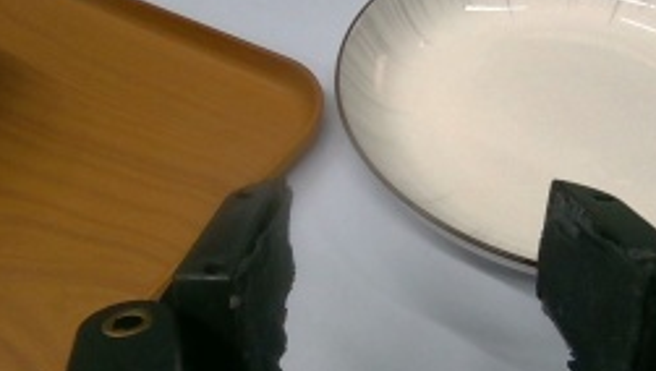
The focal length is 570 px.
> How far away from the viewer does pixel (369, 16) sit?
roughly 23.7cm
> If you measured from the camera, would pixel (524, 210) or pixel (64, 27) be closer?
pixel (524, 210)
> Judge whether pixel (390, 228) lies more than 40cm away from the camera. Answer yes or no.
no
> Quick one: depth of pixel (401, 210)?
roughly 21.0cm
